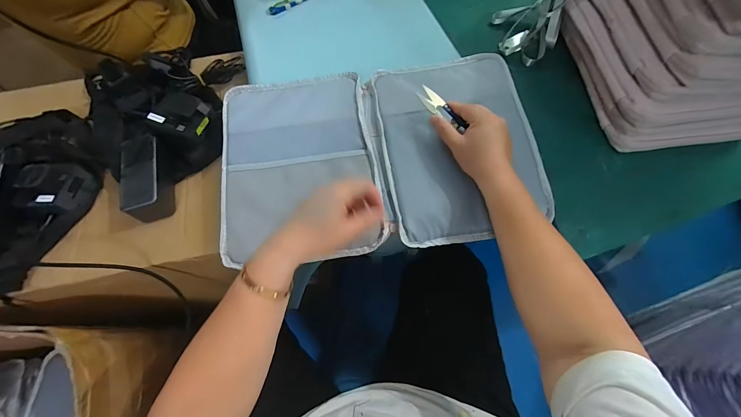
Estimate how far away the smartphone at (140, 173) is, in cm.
47.8
